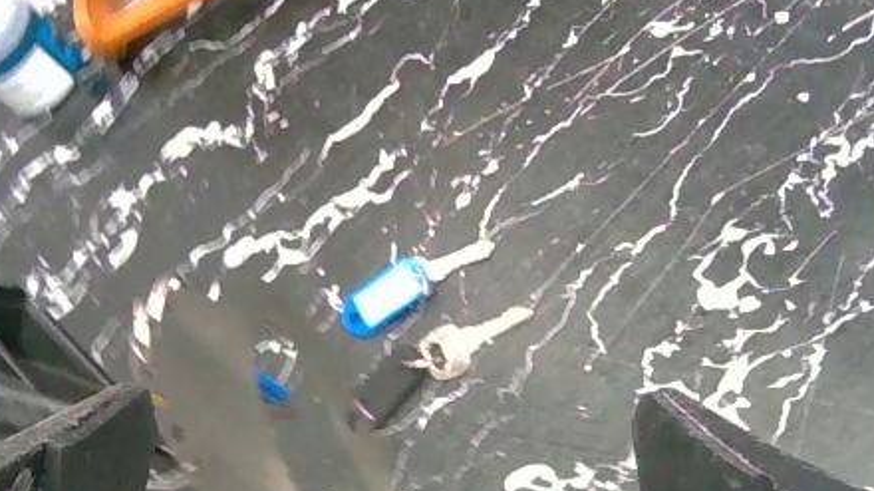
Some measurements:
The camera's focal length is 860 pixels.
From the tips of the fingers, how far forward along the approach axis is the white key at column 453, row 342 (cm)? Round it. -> 16 centimetres
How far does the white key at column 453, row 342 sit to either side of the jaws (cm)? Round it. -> right by 2 centimetres
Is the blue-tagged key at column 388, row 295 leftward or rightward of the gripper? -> left
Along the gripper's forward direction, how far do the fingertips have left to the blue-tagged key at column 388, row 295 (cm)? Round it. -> 19 centimetres
